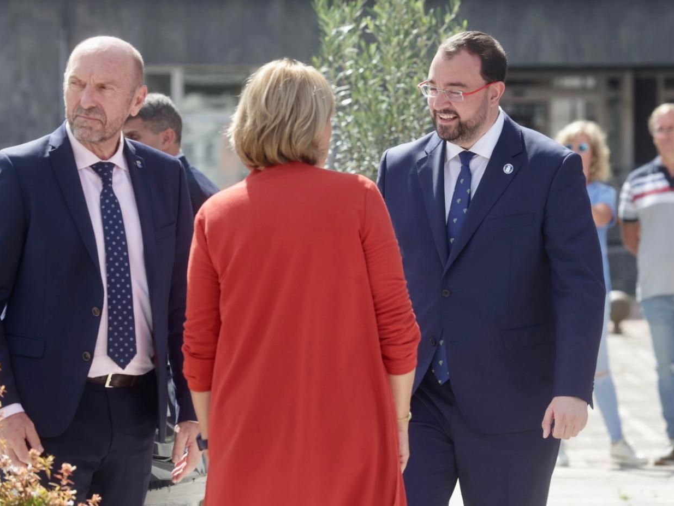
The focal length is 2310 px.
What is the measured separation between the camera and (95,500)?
215 inches

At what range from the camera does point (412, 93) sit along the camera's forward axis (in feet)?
38.3

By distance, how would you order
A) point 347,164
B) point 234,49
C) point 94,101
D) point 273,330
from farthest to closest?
1. point 234,49
2. point 347,164
3. point 94,101
4. point 273,330

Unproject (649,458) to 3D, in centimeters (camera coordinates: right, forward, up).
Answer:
(199, 1468, -131)

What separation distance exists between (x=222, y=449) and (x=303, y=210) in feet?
2.12

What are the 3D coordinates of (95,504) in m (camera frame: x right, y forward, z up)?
(-0.59, 5.65, -0.61)

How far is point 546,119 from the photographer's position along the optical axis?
41.0 m

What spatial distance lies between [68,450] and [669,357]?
27.1 ft

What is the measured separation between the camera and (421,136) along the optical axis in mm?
11747

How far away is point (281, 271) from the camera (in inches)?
224

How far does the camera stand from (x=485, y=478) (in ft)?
23.9

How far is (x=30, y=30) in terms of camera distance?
115ft

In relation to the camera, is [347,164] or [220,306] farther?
[347,164]

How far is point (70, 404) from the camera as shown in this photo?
6.62 m

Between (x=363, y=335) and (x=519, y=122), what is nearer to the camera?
(x=363, y=335)

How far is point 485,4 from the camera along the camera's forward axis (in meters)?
36.4

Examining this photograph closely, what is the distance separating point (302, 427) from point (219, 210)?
0.58 m

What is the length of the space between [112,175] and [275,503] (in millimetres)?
1729

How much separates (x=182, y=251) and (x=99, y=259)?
606 millimetres

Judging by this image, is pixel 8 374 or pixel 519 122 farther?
pixel 519 122

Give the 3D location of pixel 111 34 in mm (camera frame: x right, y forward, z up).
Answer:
(-3410, 34871, 3299)

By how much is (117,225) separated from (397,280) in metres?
1.37

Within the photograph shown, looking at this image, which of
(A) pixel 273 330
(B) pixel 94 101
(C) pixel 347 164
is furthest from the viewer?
(C) pixel 347 164
